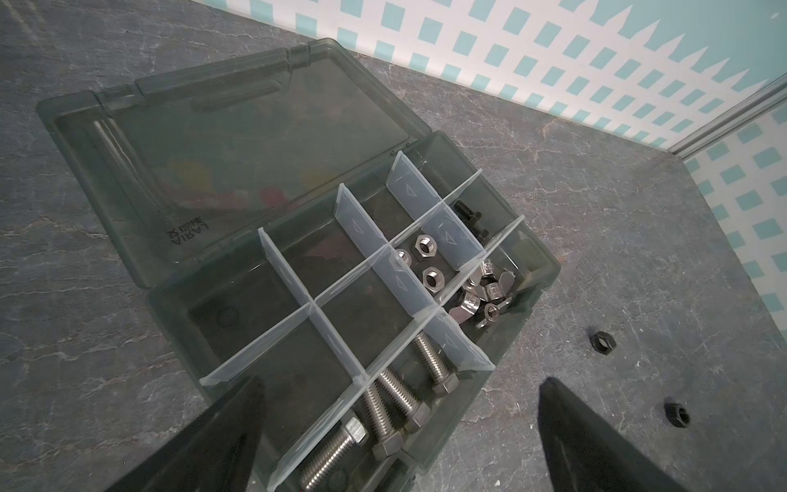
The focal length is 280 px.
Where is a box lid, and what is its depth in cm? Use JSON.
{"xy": [198, 151], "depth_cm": 26.5}
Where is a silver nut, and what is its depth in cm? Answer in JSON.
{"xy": [424, 248], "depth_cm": 29.7}
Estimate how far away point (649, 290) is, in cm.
39.9
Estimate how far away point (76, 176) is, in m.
0.223
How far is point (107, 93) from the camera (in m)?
0.250
